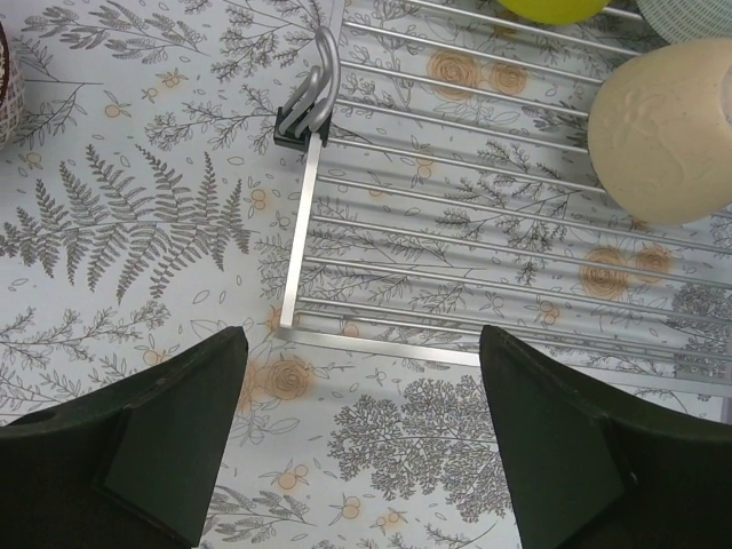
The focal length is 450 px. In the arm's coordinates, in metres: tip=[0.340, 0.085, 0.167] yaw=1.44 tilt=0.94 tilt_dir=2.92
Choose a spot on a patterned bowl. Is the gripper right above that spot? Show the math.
Patterned bowl: at (12, 120)
Spot straight below the gripper: (336, 321)
Error right in the picture ≈ -0.179 m
Error up in the picture ≈ 0.109 m
Picture right, in the arm's axes = (cos(yaw), sin(yaw)) = (cos(1.44), sin(1.44)) = (0.130, 0.991)
Picture up, in the arm's axes = (-sin(yaw), cos(yaw)) = (-0.991, 0.130)
Move = error right × picture right + error up × picture up = -0.179 × (0.130, 0.991) + 0.109 × (-0.991, 0.130) = (-0.131, -0.163) m
Target = tip + move = (0.340, 0.085) + (-0.131, -0.163) = (0.209, -0.078) m
Length of the move = √((-0.131)² + (-0.163)²) = 0.209 m
Lined up (within 0.02 m)? 0.209 ≥ 0.02, so no
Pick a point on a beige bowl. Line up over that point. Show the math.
Beige bowl: at (659, 114)
Spot straight below the gripper: (336, 321)
Error right in the picture ≈ 0.168 m
Error up in the picture ≈ 0.113 m
Picture right, in the arm's axes = (cos(yaw), sin(yaw)) = (cos(1.44), sin(1.44)) = (0.130, 0.991)
Picture up, in the arm's axes = (-sin(yaw), cos(yaw)) = (-0.991, 0.130)
Move = error right × picture right + error up × picture up = 0.168 × (0.130, 0.991) + 0.113 × (-0.991, 0.130) = (-0.090, 0.181) m
Target = tip + move = (0.340, 0.085) + (-0.090, 0.181) = (0.250, 0.266) m
Length of the move = √((-0.090)² + 0.181²) = 0.202 m
Lined up before moving (within 0.02 m)? 0.202 ≥ 0.02, so no
